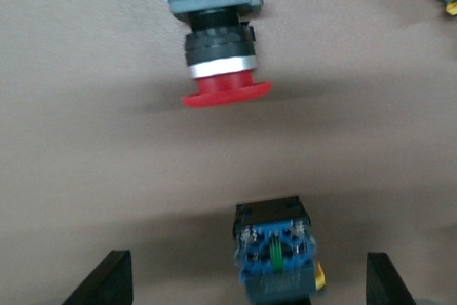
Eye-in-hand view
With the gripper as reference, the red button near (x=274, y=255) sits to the right.
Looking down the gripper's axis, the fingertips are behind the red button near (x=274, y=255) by 1.1 centimetres.
